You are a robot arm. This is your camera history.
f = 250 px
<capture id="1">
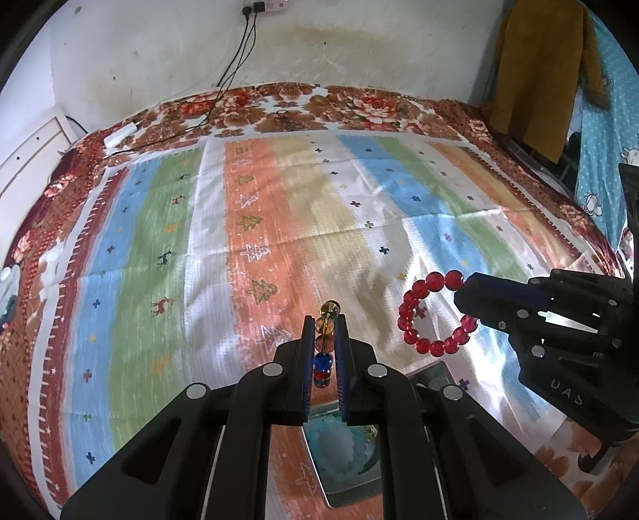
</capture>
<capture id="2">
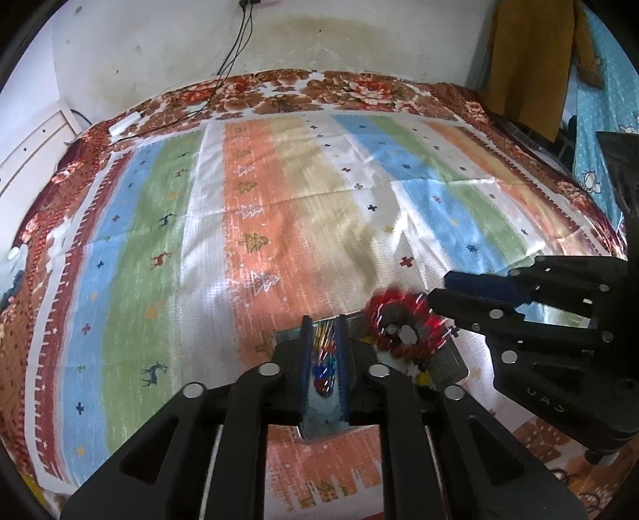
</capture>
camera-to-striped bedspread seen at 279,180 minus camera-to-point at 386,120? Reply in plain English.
Approximately -25.6 centimeters.
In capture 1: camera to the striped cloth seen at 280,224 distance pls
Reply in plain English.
Maybe 39.2 centimeters.
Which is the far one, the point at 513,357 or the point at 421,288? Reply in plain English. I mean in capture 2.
I'd go with the point at 421,288.
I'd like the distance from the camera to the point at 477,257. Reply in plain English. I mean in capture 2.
The depth is 34.0 centimeters.
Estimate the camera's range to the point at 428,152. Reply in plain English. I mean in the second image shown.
Approximately 55.5 centimeters.
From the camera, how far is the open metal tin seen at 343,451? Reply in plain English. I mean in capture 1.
That's 19.0 centimeters.
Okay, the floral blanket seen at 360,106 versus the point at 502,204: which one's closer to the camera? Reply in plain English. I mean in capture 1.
The point at 502,204 is in front.
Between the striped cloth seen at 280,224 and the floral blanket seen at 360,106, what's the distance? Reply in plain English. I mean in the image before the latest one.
They're about 69.9 centimeters apart.
